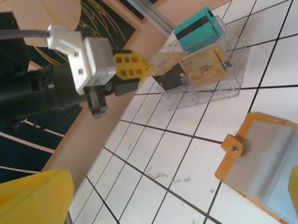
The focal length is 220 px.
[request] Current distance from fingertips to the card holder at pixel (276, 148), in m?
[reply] Something like 0.199 m.
